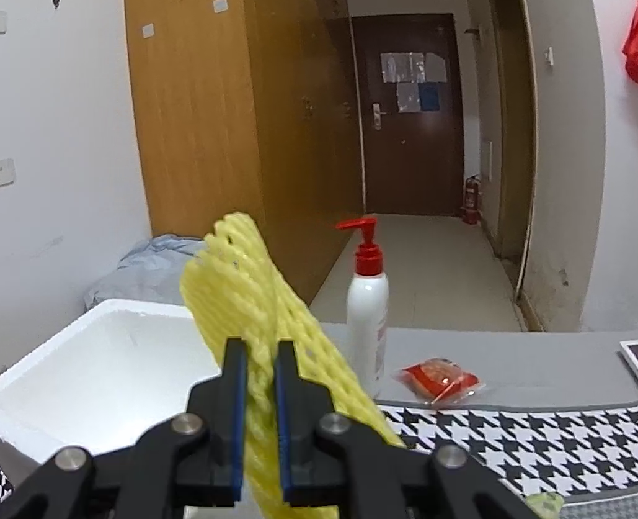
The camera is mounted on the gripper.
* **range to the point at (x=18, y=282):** 96.6 cm
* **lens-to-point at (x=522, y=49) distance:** 203.4 cm
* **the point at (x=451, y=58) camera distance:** 318.4 cm
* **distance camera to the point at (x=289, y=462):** 6.8 cm
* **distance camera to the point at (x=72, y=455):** 5.5 cm
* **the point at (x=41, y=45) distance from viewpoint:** 91.3 cm
